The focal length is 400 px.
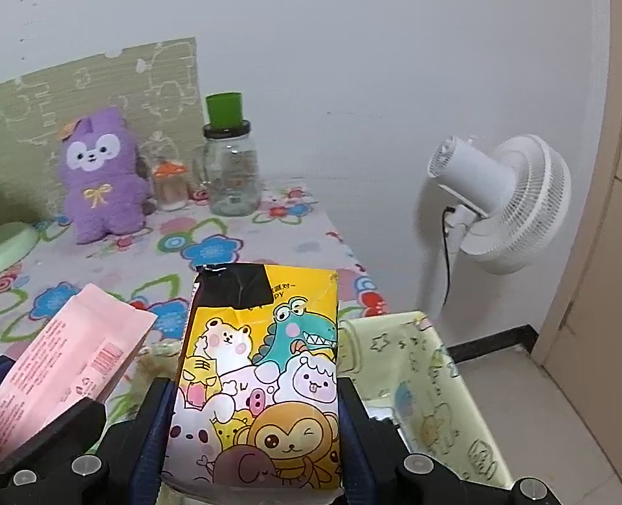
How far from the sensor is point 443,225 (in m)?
0.74

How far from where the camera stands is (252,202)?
0.62 metres

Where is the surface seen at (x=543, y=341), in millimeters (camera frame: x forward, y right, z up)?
(1240, 851, -292)

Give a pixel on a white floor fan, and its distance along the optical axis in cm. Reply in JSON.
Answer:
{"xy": [507, 201], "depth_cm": 67.9}

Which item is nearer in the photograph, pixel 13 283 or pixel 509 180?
pixel 13 283

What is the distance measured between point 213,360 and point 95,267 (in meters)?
0.47

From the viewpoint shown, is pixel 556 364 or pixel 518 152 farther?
pixel 556 364

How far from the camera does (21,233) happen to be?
1.832 feet

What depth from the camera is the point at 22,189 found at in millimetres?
607

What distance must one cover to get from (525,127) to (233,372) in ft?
3.25

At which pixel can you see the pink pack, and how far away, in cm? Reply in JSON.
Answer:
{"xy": [61, 376], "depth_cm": 12.2}

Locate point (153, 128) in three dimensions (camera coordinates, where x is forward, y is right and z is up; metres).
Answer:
(0.644, -0.272, 0.226)

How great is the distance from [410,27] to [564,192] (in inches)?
16.20

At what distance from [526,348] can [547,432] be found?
0.37m

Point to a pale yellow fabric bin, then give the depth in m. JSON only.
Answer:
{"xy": [443, 382], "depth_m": 0.229}

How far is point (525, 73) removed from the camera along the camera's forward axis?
30.58 inches

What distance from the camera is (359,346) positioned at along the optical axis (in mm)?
268

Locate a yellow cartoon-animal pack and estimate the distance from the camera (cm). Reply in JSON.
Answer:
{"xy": [265, 382], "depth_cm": 10.4}

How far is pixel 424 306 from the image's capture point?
1061 mm

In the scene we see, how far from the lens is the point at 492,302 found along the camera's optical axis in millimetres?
1159

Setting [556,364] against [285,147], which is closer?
[285,147]
